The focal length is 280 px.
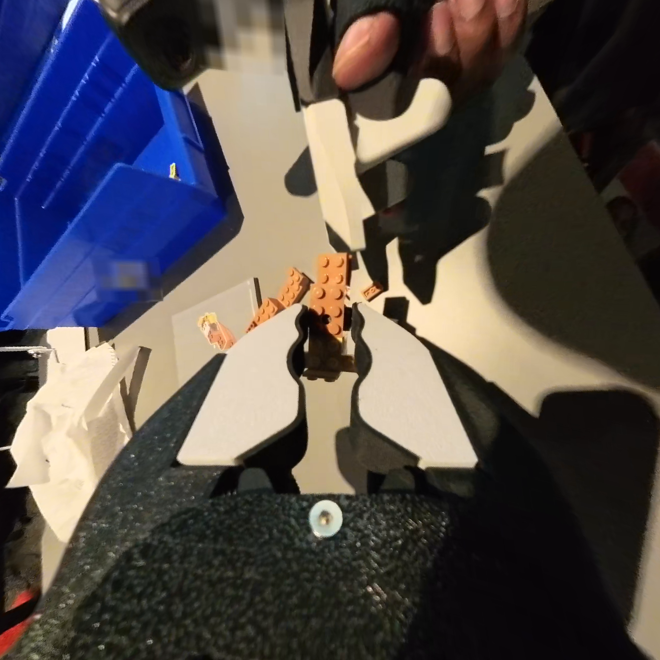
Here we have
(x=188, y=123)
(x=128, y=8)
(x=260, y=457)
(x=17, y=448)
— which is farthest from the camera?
(x=17, y=448)

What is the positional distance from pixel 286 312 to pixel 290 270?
0.389 ft

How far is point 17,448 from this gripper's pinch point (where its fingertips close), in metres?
0.47

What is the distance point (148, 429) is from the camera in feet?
0.23

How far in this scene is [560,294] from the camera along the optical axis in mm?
156

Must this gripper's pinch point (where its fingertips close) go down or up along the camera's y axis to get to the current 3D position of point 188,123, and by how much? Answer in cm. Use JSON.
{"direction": "up", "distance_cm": 19.5}

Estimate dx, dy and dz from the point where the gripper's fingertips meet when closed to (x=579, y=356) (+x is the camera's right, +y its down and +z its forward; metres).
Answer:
(0.136, 0.025, 0.007)

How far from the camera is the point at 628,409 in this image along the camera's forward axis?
139mm

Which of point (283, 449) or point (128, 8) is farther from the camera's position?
point (128, 8)

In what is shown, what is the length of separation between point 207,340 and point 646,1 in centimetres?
35.8

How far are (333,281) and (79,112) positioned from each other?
16.24 inches

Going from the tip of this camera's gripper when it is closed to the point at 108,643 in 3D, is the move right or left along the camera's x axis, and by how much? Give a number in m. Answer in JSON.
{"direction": "left", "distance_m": 0.028}

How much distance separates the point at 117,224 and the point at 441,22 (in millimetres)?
266

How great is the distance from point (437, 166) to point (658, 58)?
0.10 m

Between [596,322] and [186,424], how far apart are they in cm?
19.6

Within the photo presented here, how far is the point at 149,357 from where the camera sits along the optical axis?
339 mm

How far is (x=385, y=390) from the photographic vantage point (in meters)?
0.08

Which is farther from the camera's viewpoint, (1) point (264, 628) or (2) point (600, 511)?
(2) point (600, 511)

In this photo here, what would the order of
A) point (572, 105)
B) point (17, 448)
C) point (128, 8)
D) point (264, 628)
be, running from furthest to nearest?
point (17, 448) > point (572, 105) > point (128, 8) > point (264, 628)

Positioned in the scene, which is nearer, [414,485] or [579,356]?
[414,485]

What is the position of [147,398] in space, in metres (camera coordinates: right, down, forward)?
(-0.219, 0.082, 0.333)

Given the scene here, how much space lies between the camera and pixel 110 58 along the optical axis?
0.29m

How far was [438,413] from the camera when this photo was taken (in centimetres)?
7.3

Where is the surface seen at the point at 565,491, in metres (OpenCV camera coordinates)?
(0.126, 0.086, 0.148)

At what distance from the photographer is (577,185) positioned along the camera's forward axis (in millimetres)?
156

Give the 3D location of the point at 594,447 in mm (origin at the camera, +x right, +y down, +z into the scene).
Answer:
(137, 61, 144)

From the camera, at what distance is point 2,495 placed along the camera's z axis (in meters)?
1.33
